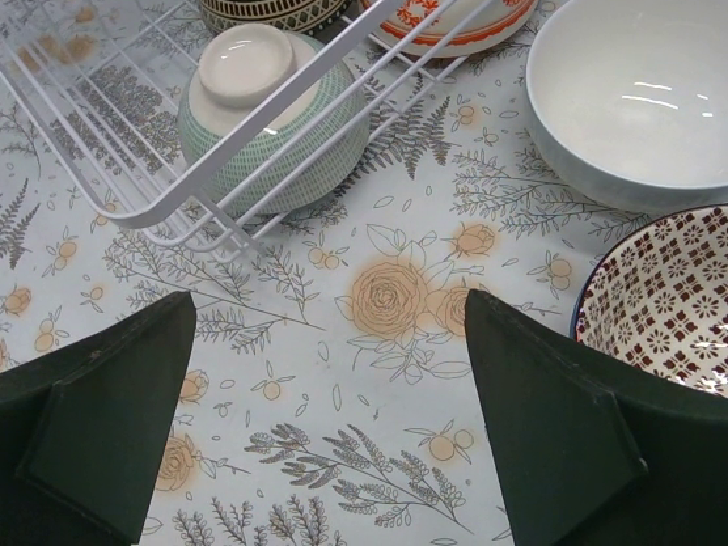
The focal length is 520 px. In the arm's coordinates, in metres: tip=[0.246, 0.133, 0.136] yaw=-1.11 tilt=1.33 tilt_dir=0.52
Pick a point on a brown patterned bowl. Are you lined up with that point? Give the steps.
Brown patterned bowl: pixel (665, 303)
Going straight down, the gripper lands at: (387, 381)
Gap right in the picture ≈ 0.122 m
Gap up in the picture ≈ 0.022 m
Picture right, in the arm's axes = (cos(yaw), sin(yaw)) = (cos(-1.11), sin(-1.11)) = (0.445, -0.896)
Picture up, in the arm's axes = (-sin(yaw), cos(yaw)) = (0.896, 0.445)
Move = gap right · picture right + gap up · picture up = 0.122 · (0.445, -0.896) + 0.022 · (0.896, 0.445) = (0.074, -0.100) m
Target = tip + move = (0.246, 0.133) + (0.074, -0.100) = (0.320, 0.033) m
Length of the move = √(0.074² + (-0.100)²) = 0.124 m
Lined up (within 0.02 m)? 0.124 ≥ 0.02, so no
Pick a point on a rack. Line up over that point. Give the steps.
Rack: pixel (60, 1)
Going straight down, the gripper lands at: (387, 381)
Gap right in the picture ≈ -0.272 m
Gap up in the picture ≈ 0.334 m
Picture right, in the arm's axes = (cos(yaw), sin(yaw)) = (cos(-1.11), sin(-1.11)) = (0.445, -0.896)
Picture up, in the arm's axes = (-sin(yaw), cos(yaw)) = (0.896, 0.445)
Move = gap right · picture right + gap up · picture up = -0.272 · (0.445, -0.896) + 0.334 · (0.896, 0.445) = (0.178, 0.392) m
Target = tip + move = (0.246, 0.133) + (0.178, 0.392) = (0.424, 0.525) m
Length of the move = √(0.178² + 0.392²) = 0.431 m
Lined up before moving (within 0.02 m)? 0.431 ≥ 0.02, so no
